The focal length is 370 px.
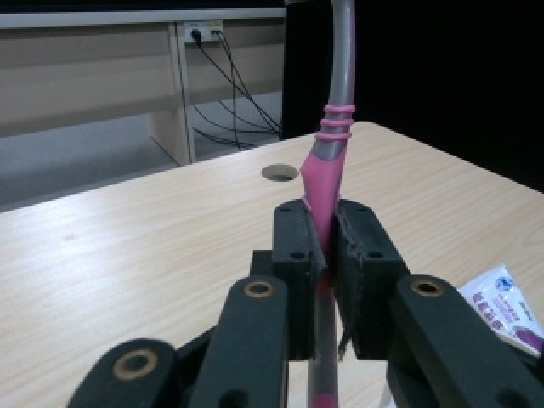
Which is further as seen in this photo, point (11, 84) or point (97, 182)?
point (97, 182)

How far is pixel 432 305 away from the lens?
0.063 metres

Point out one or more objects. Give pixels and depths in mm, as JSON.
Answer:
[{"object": "toothbrush", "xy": [327, 160], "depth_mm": 90}]

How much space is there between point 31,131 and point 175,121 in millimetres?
575

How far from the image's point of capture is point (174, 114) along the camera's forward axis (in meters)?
1.743

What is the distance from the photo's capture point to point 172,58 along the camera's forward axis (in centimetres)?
155.2

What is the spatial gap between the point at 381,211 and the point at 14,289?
1.167ft

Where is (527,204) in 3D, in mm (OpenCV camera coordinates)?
(313, 1, 433)

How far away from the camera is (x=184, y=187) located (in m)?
0.453

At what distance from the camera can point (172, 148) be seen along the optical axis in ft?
6.293

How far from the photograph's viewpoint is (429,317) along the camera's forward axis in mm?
60

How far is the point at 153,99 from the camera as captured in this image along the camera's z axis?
5.253 feet

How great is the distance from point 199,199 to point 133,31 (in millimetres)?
1279

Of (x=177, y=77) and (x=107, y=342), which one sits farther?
(x=177, y=77)

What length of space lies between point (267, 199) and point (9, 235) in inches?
10.27

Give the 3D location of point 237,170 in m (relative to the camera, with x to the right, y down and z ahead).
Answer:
(-0.045, -0.044, 0.492)

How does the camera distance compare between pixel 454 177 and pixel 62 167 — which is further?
pixel 62 167

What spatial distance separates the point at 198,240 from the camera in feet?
1.210
